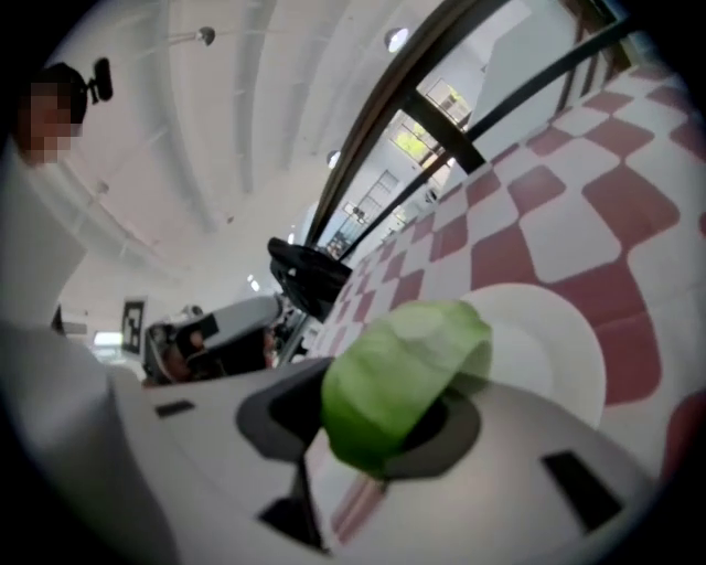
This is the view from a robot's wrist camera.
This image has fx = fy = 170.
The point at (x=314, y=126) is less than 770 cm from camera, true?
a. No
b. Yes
b
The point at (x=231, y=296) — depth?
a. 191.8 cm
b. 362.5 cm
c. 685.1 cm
b
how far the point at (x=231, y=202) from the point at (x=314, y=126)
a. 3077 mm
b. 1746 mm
a
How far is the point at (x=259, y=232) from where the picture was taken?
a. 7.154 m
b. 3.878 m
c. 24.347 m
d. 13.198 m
b
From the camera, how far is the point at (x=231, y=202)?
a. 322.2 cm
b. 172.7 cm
a
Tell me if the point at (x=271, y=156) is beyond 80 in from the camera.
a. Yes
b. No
a
